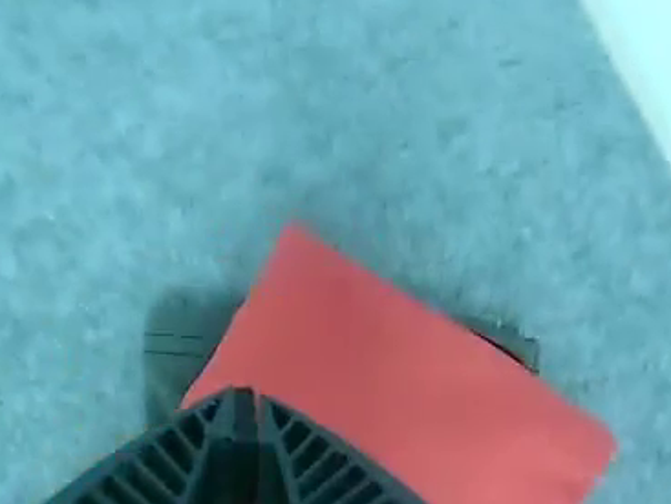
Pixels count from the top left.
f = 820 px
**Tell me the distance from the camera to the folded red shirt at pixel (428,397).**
It's roughly 29.5cm from the lens.

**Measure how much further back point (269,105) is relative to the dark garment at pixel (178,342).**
5.0cm, approximately.

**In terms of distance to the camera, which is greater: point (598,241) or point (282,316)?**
The more distant is point (598,241).

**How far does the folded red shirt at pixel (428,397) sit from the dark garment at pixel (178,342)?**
I'd say 9.8cm.

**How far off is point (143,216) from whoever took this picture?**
I'd estimate 33.3cm.

